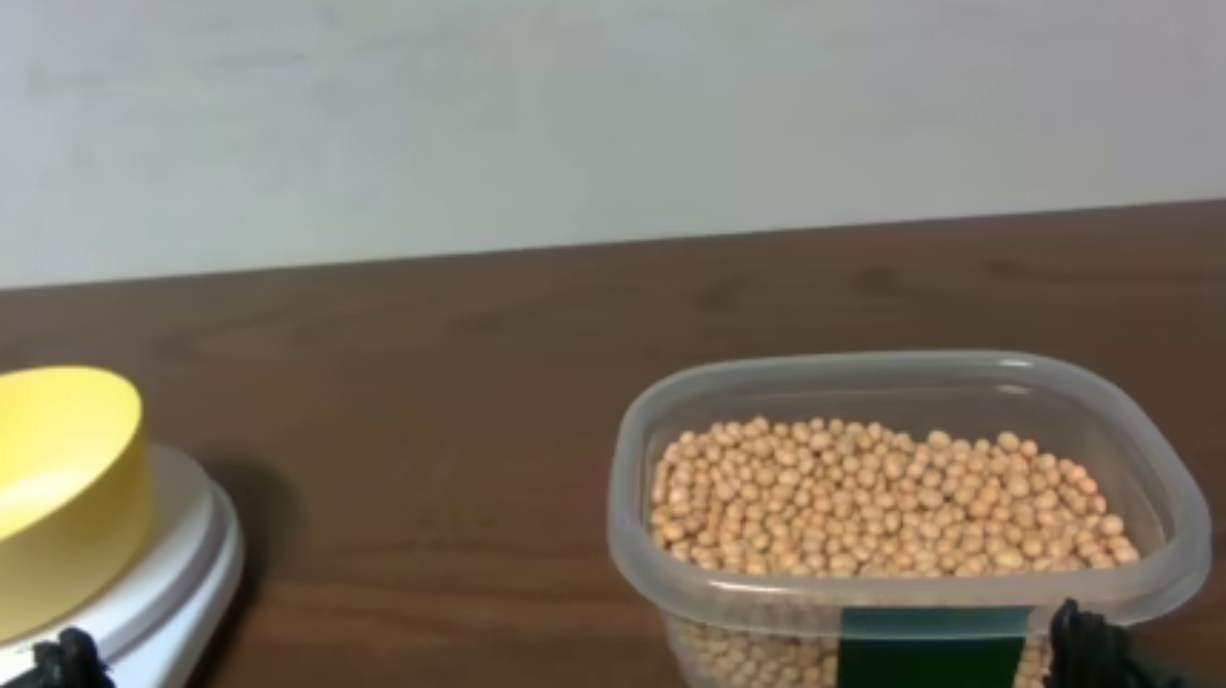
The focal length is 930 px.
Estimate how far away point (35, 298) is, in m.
0.679
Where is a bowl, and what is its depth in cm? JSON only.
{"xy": [864, 632], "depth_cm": 22.9}
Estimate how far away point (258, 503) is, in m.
0.422
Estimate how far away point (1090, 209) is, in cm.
56.9
